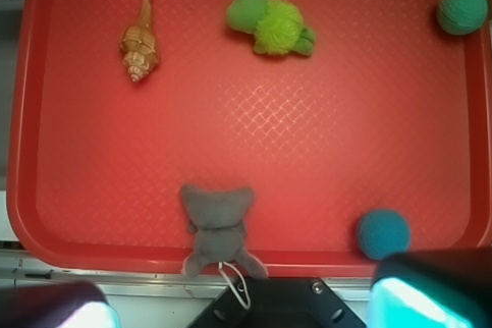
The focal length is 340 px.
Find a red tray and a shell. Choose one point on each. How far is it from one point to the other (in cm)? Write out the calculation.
Red tray: pixel (264, 215), depth ≈ 28.1 cm
Shell: pixel (140, 42), depth ≈ 25.9 cm
Gap across the image ≈ 16.9 cm
Depth gap = 28.1 − 25.9 = 2.2 cm
Distance = √(gap across the image² + depth gap²) = √(16.9² + 2.2²) = 17.0 cm
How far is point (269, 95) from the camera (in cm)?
29.0
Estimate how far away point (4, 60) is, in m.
0.294
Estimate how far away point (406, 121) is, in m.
0.293
